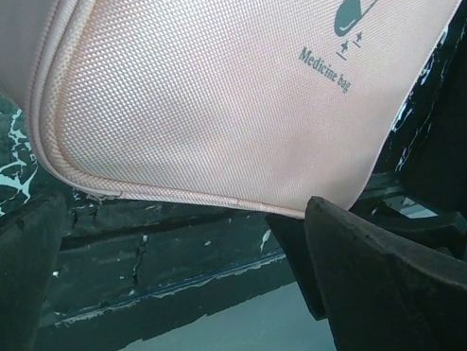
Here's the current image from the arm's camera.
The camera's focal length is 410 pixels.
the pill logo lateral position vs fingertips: right by 85 millimetres
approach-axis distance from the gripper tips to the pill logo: 99 millimetres
